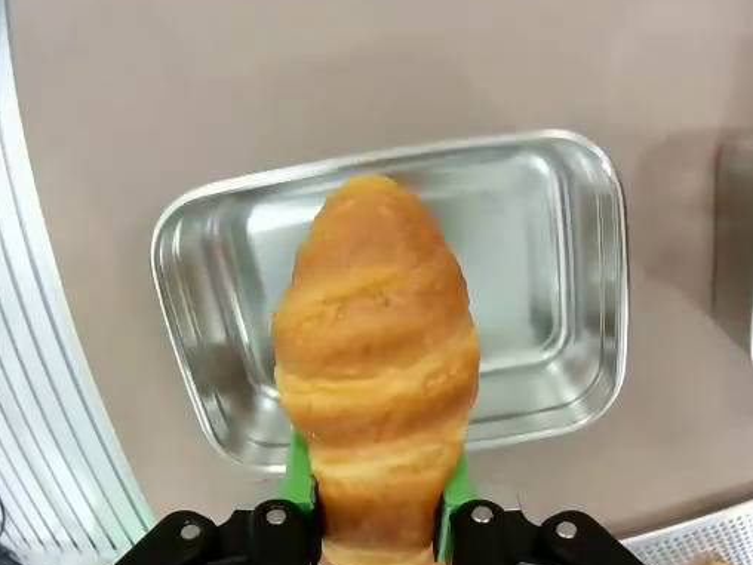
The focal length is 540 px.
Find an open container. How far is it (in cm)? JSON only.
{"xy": [550, 230], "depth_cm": 24.2}
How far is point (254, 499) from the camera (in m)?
0.31
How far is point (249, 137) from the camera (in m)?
0.24
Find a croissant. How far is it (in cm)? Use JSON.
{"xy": [375, 365], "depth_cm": 10.6}
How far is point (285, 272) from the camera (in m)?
0.25
